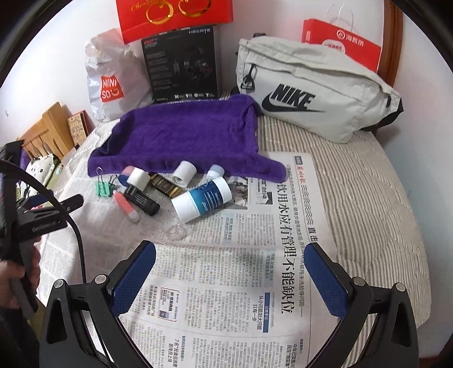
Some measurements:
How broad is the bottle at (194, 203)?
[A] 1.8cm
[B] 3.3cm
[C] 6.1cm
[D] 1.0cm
[B] 3.3cm
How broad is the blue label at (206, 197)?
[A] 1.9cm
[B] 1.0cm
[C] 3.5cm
[C] 3.5cm
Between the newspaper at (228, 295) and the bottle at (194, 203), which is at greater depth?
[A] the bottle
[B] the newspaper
[A] the bottle
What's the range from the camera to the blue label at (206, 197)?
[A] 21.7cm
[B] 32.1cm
[A] 21.7cm
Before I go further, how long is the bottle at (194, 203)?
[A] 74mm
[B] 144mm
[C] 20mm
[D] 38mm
[A] 74mm
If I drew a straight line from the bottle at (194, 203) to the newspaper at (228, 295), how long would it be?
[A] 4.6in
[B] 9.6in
[A] 4.6in
